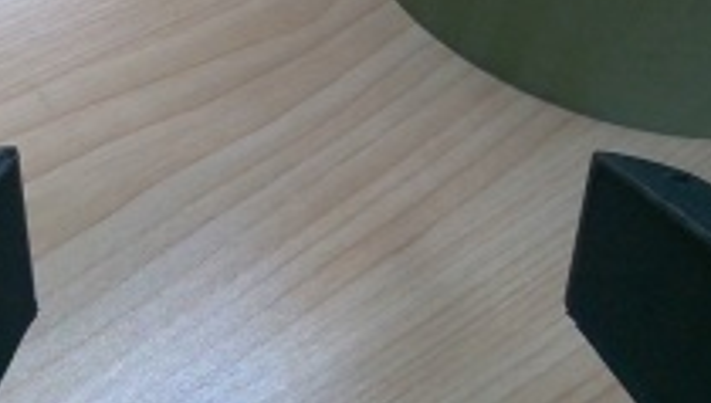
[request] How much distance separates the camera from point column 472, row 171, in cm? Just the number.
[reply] 17.7
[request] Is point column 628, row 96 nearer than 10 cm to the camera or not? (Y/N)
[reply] N
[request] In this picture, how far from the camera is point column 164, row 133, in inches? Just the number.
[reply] 6.6
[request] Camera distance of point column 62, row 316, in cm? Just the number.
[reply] 13.8
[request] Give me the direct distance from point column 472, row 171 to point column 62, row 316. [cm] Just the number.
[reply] 9.8
